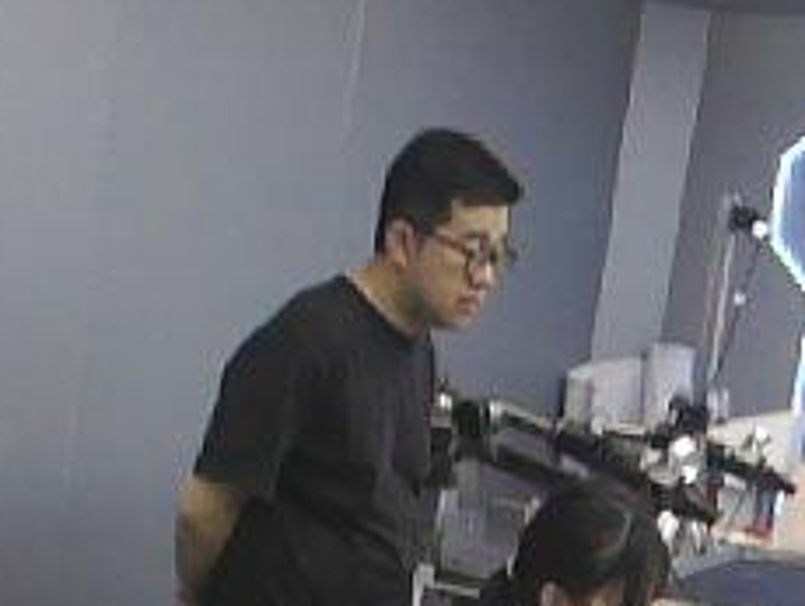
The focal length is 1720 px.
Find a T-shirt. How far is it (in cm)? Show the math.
Location: (320, 429)
Endpoints: (214, 481), (423, 491)
Span in the image = √((423 − 214)² + (491 − 481)²) = 209 px
True span ≈ 28.1 cm
Distance from the camera = focal length × true span ÷ span in the image = 1720 × 28.1 ÷ 209 = 231.3 cm
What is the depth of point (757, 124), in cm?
517.9
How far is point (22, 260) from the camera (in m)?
3.272
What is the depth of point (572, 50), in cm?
498.9
